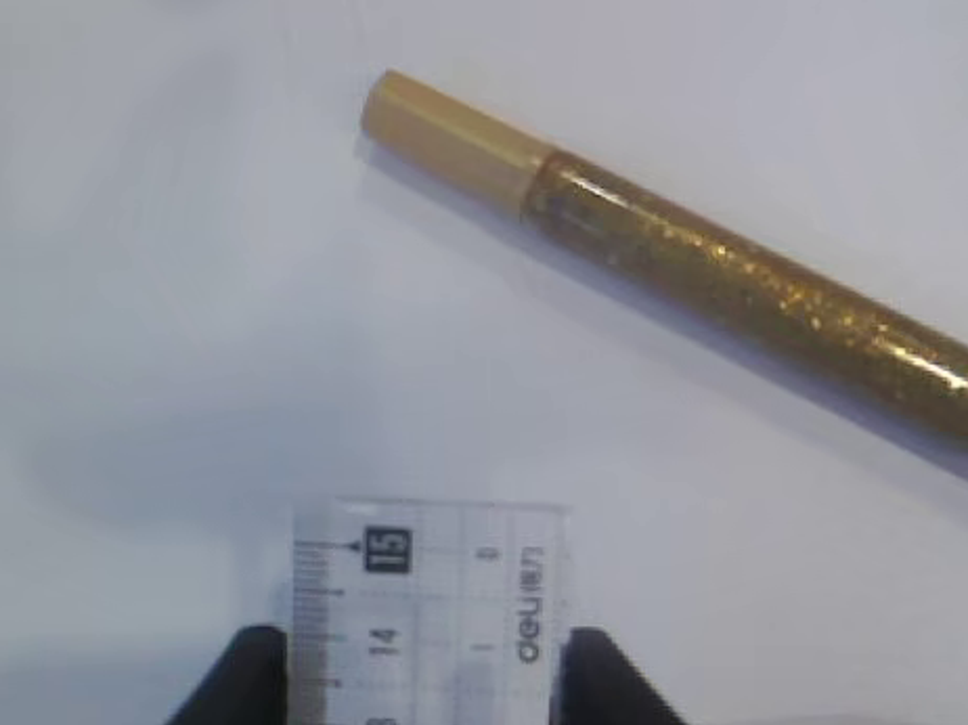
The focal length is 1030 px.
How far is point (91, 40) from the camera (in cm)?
20.0
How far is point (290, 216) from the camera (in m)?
0.191
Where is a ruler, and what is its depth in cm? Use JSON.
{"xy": [428, 623], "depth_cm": 11.2}
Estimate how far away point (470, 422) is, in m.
0.182
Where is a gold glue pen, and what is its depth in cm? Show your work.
Location: (818, 323)
Edges: (707, 315), (744, 240)
Size in the image = √((744 − 707)² + (315 − 240)²) = 84 px
Actual size ≈ 1.3 cm
Distance from the camera = focal length × actual size ÷ size in the image = 1030 × 1.3 ÷ 84 = 15.9 cm
